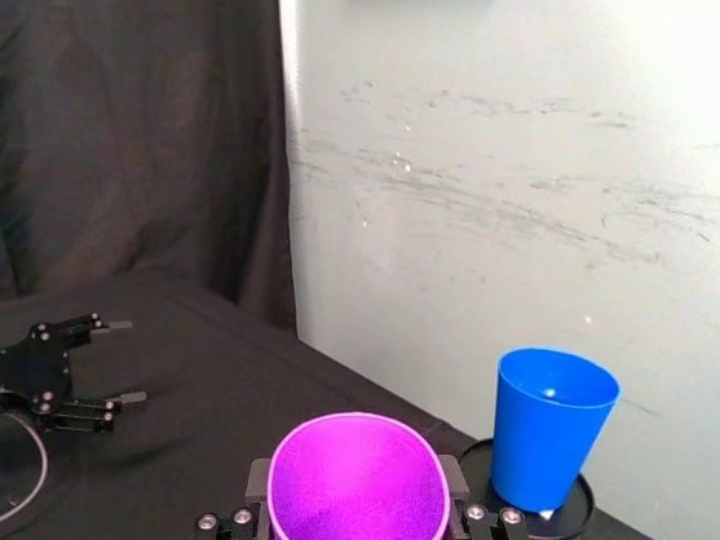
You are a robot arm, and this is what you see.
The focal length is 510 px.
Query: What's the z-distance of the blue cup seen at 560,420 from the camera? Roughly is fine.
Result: 26 cm
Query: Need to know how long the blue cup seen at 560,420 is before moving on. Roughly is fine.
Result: 9 cm
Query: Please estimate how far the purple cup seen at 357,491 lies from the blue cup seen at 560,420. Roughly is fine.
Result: 14 cm
